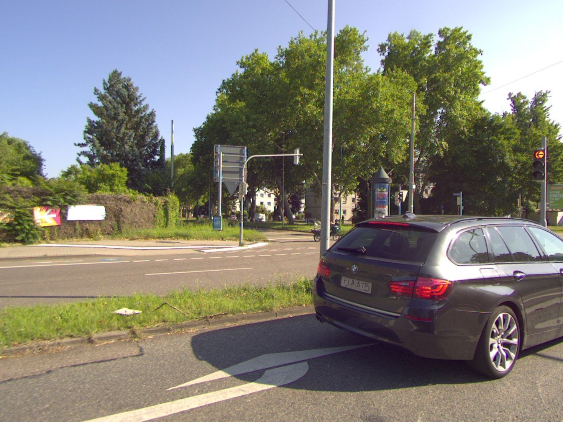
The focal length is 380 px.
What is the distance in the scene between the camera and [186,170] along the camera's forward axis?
75.2 m

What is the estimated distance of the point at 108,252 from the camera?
13.8 m

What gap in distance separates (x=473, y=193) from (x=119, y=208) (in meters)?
41.4

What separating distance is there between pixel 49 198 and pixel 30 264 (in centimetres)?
762

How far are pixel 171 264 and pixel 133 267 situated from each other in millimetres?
1090

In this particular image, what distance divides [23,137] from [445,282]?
168 ft

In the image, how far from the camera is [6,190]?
1531 cm

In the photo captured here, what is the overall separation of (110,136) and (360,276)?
3645cm

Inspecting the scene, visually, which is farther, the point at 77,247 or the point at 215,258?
the point at 77,247

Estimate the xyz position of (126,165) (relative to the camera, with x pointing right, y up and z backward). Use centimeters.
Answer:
(-1554, 436, -3708)

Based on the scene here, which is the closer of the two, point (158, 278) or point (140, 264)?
point (158, 278)

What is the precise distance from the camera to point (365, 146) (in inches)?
1397

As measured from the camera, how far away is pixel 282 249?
51.2 ft

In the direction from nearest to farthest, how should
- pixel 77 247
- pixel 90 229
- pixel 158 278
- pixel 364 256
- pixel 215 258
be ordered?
pixel 364 256 → pixel 158 278 → pixel 215 258 → pixel 77 247 → pixel 90 229

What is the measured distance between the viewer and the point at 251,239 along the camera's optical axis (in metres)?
22.1

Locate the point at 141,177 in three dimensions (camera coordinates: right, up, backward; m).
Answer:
(-13.64, 3.08, -36.20)

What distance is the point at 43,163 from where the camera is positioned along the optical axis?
126 ft

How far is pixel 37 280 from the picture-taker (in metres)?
7.53

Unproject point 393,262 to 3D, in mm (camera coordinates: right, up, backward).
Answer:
(981, -442, -3377)

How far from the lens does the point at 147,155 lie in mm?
38043

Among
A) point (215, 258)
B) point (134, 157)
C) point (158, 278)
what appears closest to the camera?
point (158, 278)

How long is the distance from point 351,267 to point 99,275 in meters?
6.54
